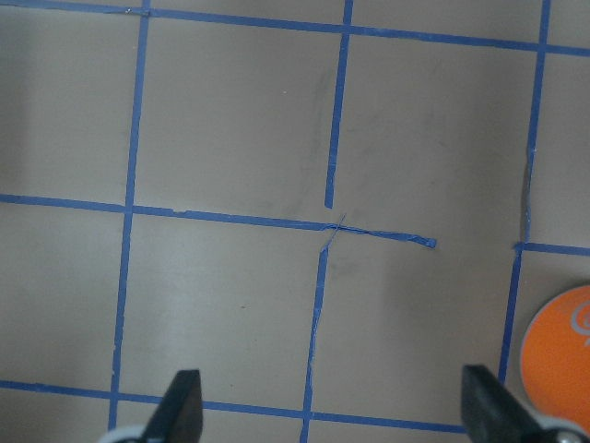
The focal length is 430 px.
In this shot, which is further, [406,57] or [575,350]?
[406,57]

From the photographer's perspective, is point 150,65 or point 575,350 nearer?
point 575,350

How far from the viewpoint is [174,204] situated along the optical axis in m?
0.522

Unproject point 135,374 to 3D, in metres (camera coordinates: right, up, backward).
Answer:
(-0.202, -0.190, -0.537)

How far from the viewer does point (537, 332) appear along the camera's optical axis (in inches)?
19.43

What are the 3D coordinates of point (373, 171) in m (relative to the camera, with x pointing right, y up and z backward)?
(0.094, 0.063, -0.516)

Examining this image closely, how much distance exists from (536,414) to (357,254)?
0.988 ft

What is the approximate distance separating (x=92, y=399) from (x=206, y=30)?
477 millimetres

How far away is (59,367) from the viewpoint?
53.8cm

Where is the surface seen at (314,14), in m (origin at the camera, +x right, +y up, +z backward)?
(0.022, 0.247, -0.506)

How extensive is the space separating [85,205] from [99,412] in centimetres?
26.2

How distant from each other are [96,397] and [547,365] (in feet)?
1.753

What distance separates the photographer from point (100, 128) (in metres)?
0.518

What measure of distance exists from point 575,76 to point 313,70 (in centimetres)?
31.1

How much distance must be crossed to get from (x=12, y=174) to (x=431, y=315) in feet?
1.782

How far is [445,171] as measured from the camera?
515 millimetres

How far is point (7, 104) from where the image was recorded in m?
0.517

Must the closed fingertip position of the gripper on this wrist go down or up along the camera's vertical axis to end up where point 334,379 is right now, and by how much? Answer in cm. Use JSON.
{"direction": "down", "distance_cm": 13.8}

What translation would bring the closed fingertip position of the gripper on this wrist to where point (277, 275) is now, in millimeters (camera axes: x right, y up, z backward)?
(-36, -7, -366)

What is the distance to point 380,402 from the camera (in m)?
0.535

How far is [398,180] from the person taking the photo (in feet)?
1.695

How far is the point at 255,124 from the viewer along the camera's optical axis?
515mm

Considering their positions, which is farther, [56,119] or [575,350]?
[56,119]

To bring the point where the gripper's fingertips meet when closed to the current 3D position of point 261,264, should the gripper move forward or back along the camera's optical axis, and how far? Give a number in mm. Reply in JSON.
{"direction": "forward", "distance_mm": 365}

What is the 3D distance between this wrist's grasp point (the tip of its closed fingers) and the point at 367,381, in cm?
40.6
